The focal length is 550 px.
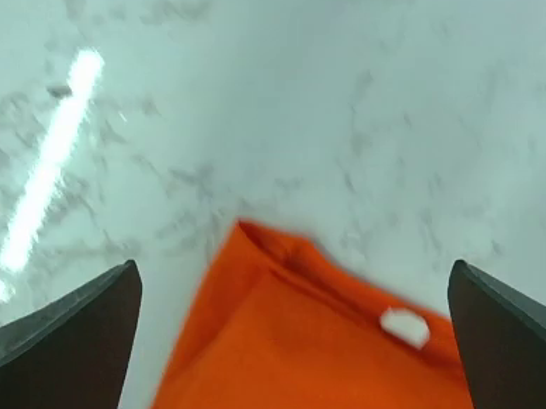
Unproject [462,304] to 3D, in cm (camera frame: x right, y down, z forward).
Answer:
(4.9, 2.6, 13.9)

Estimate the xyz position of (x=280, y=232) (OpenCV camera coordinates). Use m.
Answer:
(0.005, 0.016, 0.317)

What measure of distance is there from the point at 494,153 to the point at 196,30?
182 millimetres

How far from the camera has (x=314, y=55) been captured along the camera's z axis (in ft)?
1.001

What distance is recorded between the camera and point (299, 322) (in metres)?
0.302

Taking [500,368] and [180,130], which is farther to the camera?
[180,130]

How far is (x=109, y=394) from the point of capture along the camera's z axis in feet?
0.422

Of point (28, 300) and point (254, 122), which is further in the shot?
point (28, 300)

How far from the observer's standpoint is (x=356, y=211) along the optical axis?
31.6 centimetres

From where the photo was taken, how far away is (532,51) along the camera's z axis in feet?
0.981

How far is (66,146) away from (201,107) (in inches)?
3.18

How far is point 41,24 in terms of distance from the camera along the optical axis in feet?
1.019

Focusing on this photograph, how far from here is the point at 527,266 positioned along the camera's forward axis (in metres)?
0.316

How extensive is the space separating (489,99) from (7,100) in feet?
0.892

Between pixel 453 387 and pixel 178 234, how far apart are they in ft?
0.590

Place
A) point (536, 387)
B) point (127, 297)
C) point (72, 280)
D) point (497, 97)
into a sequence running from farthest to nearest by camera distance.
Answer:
point (72, 280) → point (497, 97) → point (127, 297) → point (536, 387)

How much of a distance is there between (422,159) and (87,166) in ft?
0.628

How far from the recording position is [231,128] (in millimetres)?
313

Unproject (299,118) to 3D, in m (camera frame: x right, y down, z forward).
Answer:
(0.015, -0.048, 0.310)

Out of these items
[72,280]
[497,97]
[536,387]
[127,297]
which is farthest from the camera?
[72,280]

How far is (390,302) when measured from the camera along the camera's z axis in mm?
317

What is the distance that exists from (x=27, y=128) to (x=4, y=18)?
0.201ft

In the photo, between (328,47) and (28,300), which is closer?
(328,47)
